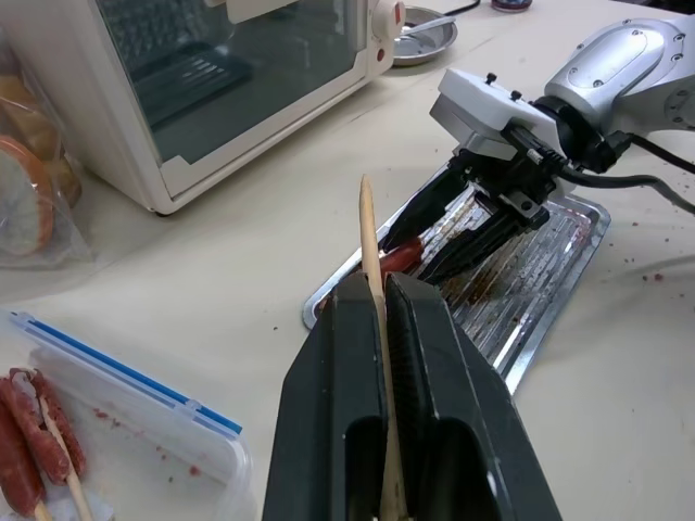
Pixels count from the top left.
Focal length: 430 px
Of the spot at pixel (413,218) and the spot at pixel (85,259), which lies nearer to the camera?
spot at pixel (413,218)
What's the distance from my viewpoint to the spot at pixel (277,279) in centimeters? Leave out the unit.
32.0
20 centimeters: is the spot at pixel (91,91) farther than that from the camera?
yep
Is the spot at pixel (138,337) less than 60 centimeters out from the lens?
yep
